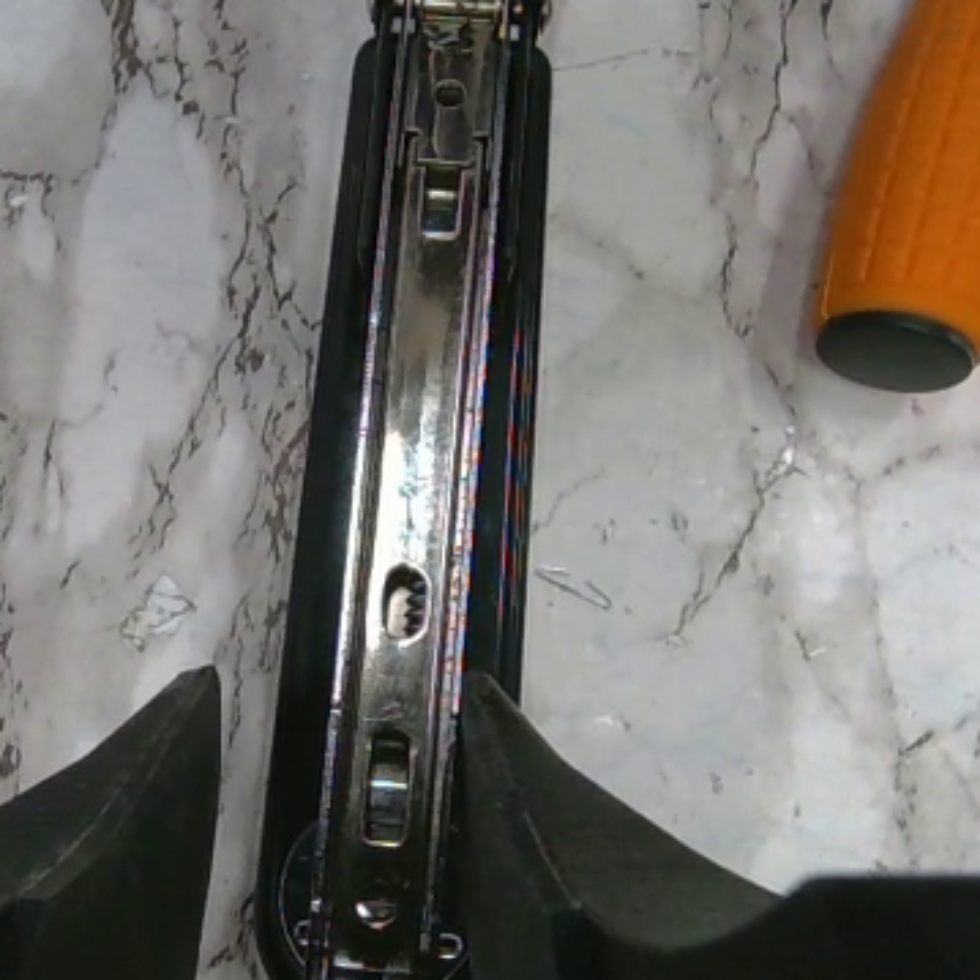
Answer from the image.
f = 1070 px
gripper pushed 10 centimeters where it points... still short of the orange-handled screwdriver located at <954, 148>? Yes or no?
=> No
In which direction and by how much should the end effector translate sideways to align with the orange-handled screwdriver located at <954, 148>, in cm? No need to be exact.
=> Right: 9 centimeters
